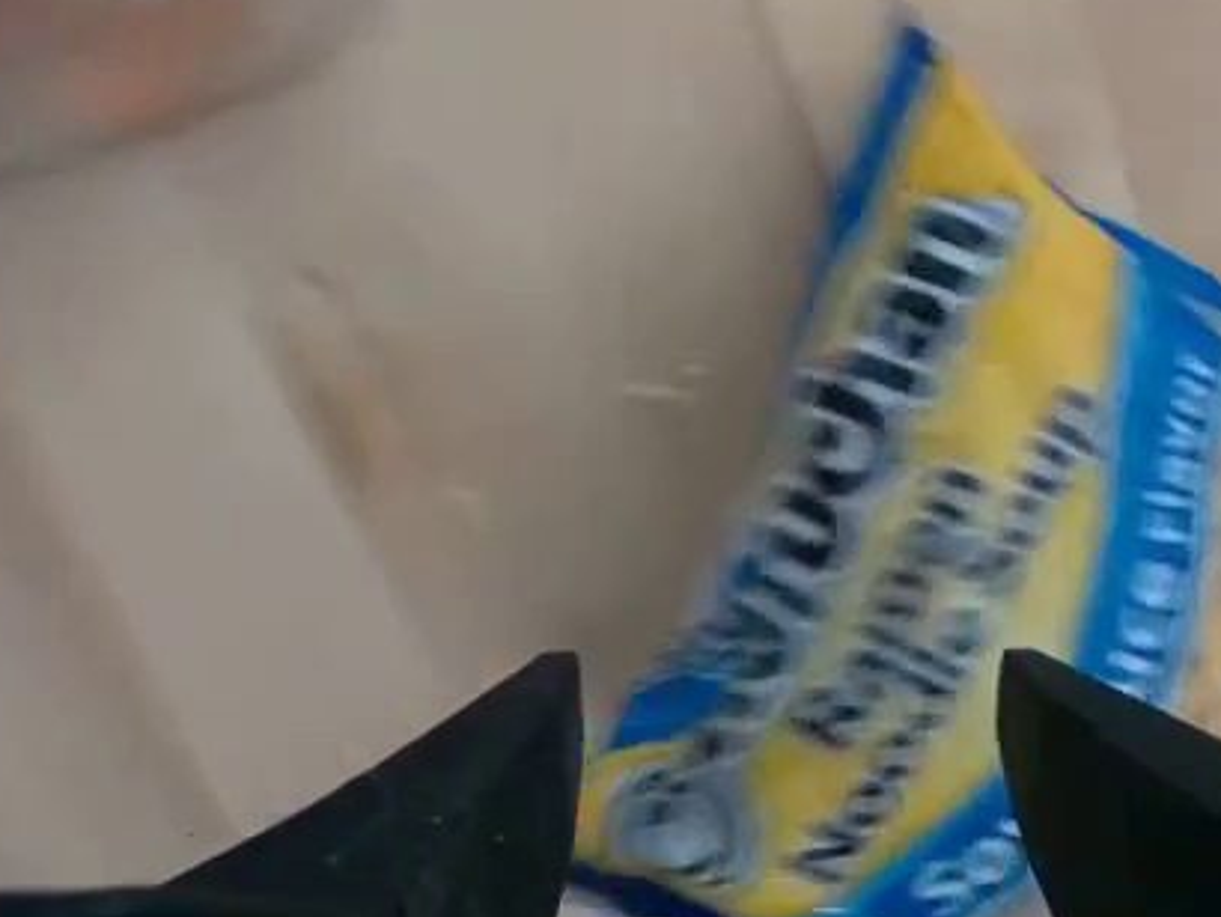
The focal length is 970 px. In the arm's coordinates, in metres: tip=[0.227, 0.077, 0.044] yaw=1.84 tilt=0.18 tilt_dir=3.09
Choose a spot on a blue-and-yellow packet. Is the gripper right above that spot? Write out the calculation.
Blue-and-yellow packet: at (945, 599)
Going straight down, the gripper lands at: (786, 645)
Offset right in the image ~ 0.021 m
Offset up in the image ~ 0.005 m
Image right, in the arm's axes = (cos(yaw), sin(yaw)) = (cos(1.84), sin(1.84)) = (-0.266, 0.964)
Image up, in the arm's axes = (-sin(yaw), cos(yaw)) = (-0.964, -0.266)
Move = offset right * image right + offset up * image up = 0.021 * (-0.266, 0.964) + 0.005 * (-0.964, -0.266) = (-0.010, 0.019) m
Target = tip + move = (0.227, 0.077) + (-0.010, 0.019) = (0.217, 0.096) m
Distance to move = sqrt((-0.010)**2 + 0.019**2) = 0.021 m
Lined up (within 0.02 m)? 0.021 >= 0.02, so no
